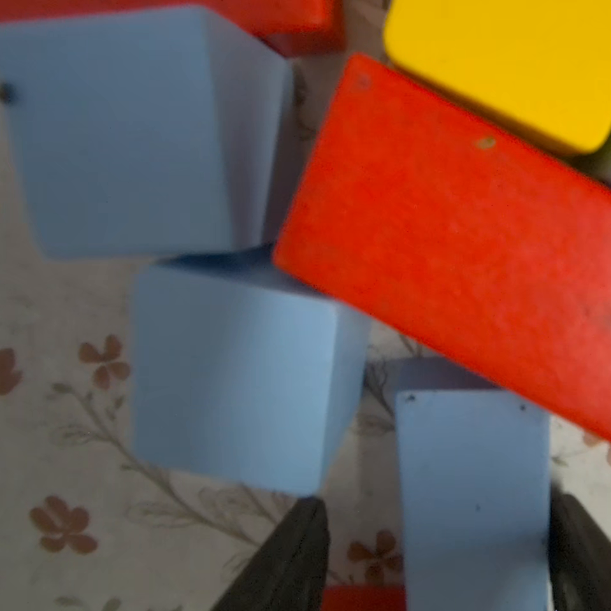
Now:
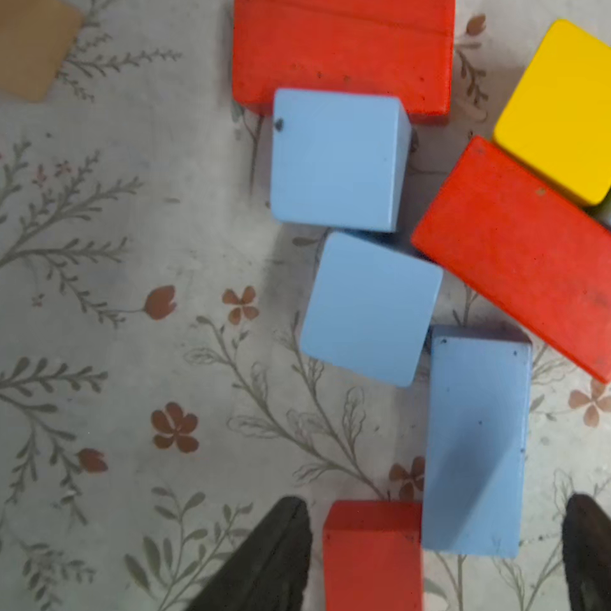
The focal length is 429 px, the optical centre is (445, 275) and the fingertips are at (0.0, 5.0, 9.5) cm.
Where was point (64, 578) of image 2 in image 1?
out of view
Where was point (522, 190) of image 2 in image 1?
[452, 146]
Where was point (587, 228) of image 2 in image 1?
[581, 198]
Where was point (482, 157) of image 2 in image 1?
[370, 94]
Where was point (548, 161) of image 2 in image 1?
[494, 81]
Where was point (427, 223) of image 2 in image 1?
[295, 229]
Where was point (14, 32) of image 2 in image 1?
out of view
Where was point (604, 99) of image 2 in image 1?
out of view
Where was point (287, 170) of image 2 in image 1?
[33, 172]
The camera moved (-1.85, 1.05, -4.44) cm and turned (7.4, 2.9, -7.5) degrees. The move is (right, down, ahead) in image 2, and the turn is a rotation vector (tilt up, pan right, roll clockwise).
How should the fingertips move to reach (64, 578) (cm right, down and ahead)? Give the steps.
In image 1: out of view, so can't triangulate
Estimated depth: about 14.0 cm
Right of the camera: about -12.5 cm
Down from the camera: about 9.4 cm
Offset = (right, down, depth) - fingertips = (-12.5, 9.4, 14.0) - (0.0, 5.0, 9.5) = (-12.5, 4.4, 4.5) cm
Between the fingers? no
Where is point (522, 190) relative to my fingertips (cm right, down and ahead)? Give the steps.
In image 1: (452, 146)
Lens distortion: small
With the camera's turn undone = (452, 146) rotated by (-7.4, -2.9, 7.5) degrees = (443, 205)
Shift in x = 443 - 522 = -79 px
Pixels from centre = 443 - 445 = -2 px
Depth = (focal length * move right - pixels from centre * move ahead) / shift = (429 * (-1.85) - (-2) * (-4.44)) / (-79) = (-793.65 - 8.88) / (-79) = -802.53 / (-79) = 10.2 cm
Right of the camera = (x - centre x) * depth / focal length = (522 - 445) * 10.2 / 429 = 1.8 cm
Down from the camera = (y - centre y) * depth / focal length = (190 - 275) * 10.2 / 429 = -2.0 cm
Offset = (right, down, depth) - fingertips = (1.8, -2.0, 10.2) - (0.0, 5.0, 9.5) = (1.8, -7.0, 0.7) cm
Between the fingers? no
